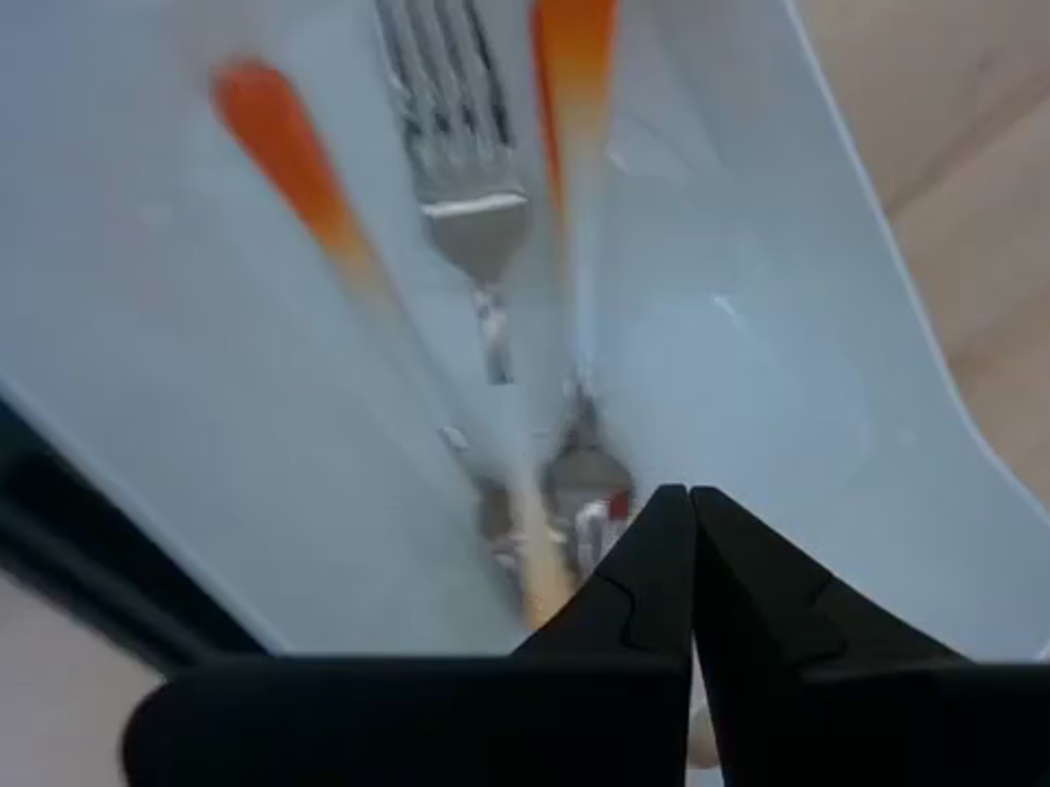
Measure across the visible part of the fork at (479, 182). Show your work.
True size ≈ 2.5 cm
Edges: (416, 198), (516, 174)
Size in the image = √((516 - 416)² + (198 - 174)²) = 103 px
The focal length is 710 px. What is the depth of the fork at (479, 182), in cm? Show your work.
Depth = focal length · true size / size in the image = 710 · 2.5 / 103 = 17.2 cm
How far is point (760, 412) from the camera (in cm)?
21.2
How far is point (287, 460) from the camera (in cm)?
19.8
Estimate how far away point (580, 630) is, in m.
0.063
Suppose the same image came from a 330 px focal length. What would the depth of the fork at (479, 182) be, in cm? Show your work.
Depth = focal length · true size / size in the image = 330 · 2.5 / 103 = 8.0 cm
